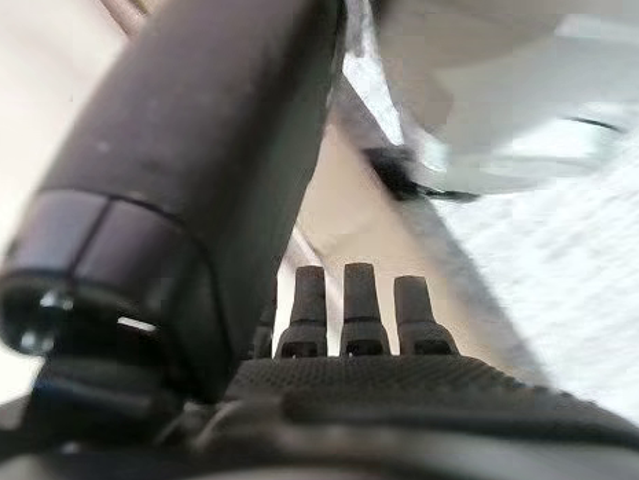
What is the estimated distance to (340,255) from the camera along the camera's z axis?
0.375 metres

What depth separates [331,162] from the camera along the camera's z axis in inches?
15.31

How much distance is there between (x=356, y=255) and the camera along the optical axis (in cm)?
38.0

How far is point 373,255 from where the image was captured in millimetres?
381

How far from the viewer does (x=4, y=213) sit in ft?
0.705
